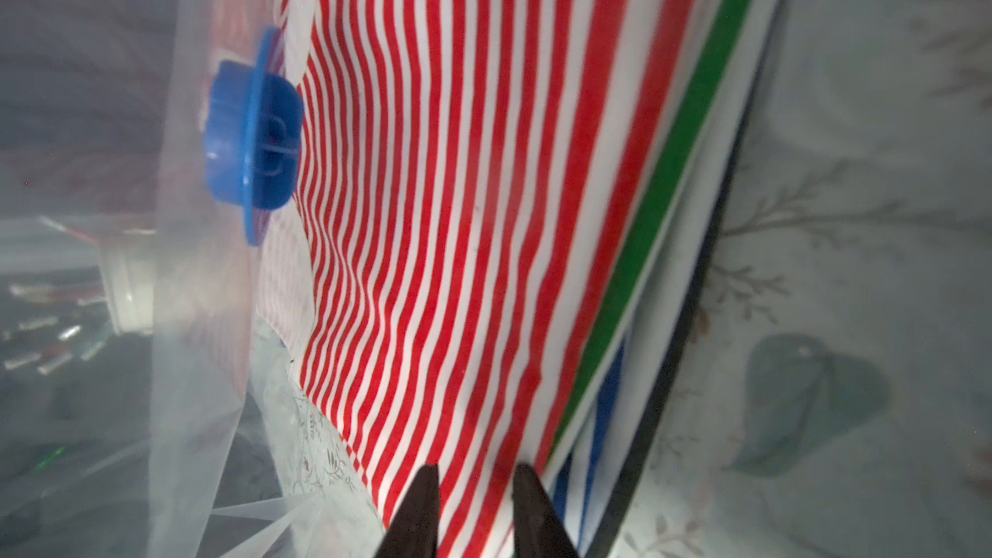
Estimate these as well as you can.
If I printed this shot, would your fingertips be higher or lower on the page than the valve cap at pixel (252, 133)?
Lower.
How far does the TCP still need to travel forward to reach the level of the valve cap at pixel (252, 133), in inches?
About 1.0 in.
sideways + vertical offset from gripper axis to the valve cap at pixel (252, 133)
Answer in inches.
Left 2.1 in; up 3.0 in.
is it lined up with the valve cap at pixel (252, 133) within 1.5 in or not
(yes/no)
No.
